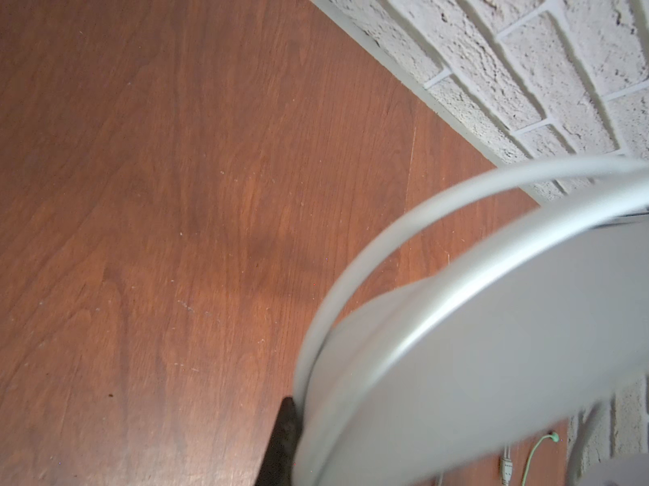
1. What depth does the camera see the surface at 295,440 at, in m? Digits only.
0.071
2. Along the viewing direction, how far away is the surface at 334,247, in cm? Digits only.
25.5
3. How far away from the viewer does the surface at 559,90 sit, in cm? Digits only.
36.7
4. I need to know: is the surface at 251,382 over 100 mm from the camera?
yes
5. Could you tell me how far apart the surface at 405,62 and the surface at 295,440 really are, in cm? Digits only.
39.2
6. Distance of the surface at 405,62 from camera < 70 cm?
yes
